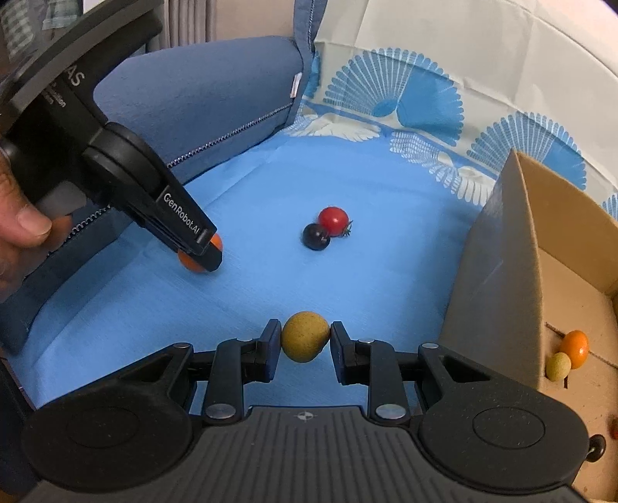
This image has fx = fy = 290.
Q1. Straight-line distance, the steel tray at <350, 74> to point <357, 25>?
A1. Steel tray not visible

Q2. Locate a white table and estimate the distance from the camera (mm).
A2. No white table in view

